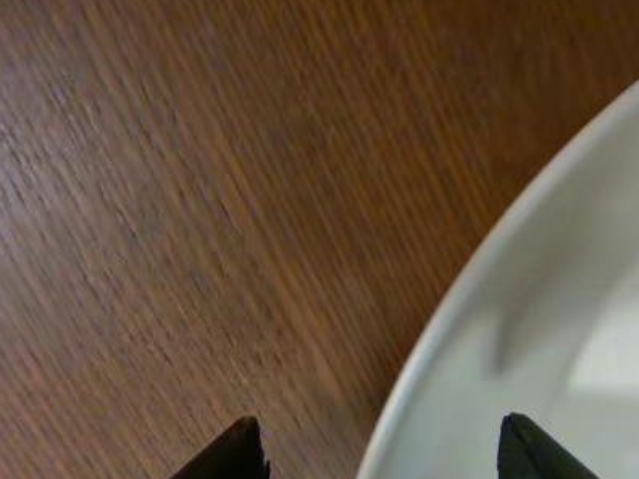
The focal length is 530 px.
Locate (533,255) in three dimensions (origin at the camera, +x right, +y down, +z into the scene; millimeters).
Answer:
(42, 3, 98)

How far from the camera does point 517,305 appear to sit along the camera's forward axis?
0.099m

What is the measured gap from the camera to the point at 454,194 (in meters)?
0.111

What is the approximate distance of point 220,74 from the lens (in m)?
0.113

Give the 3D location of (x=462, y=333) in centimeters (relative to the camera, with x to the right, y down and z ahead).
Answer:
(2.8, 1.8, 9.8)

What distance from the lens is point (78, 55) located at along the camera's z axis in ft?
0.376

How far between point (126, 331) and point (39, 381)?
0.022 meters

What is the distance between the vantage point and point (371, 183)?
11.2cm

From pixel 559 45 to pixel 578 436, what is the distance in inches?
3.32

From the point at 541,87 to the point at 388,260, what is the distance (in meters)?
0.050

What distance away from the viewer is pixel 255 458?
9.0cm

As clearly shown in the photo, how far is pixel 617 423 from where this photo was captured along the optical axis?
105 millimetres

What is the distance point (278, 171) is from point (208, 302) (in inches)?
1.25

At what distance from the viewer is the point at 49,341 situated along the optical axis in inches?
4.68

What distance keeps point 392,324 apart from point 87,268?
6.6 cm

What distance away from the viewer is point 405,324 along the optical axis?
0.372ft

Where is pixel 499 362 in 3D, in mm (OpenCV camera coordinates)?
(36, 25, 101)
